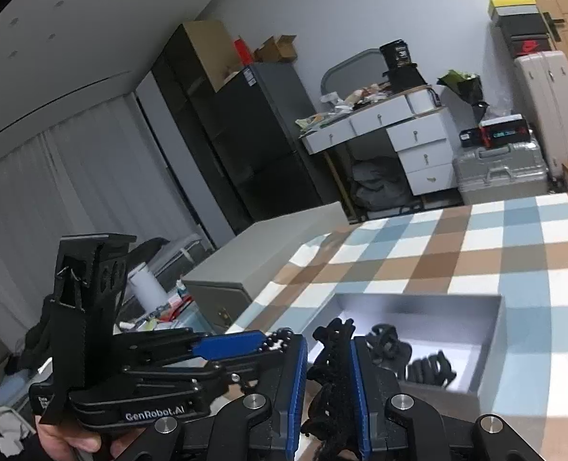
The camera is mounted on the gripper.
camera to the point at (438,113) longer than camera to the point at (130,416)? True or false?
true
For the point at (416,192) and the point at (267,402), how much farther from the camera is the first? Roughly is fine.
around 1.6 m
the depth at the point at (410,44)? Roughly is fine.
around 1.6 m
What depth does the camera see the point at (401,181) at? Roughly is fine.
around 1.9 m
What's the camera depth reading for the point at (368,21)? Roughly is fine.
around 1.7 m
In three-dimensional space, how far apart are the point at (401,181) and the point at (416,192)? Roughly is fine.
around 0.2 m
